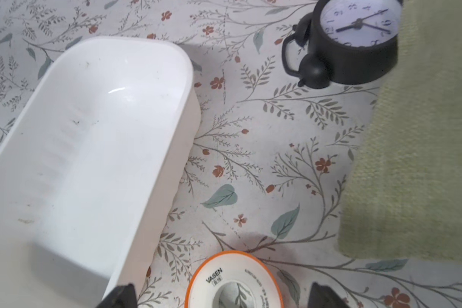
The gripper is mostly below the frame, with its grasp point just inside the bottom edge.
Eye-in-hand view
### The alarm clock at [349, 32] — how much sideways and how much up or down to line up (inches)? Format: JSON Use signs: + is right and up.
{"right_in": 4.7, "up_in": 3.1}

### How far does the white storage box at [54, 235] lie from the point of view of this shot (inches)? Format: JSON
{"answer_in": 10.2}

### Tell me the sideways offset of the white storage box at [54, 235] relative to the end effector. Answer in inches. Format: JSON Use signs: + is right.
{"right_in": -6.7}

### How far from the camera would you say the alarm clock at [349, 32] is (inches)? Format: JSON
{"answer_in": 9.5}

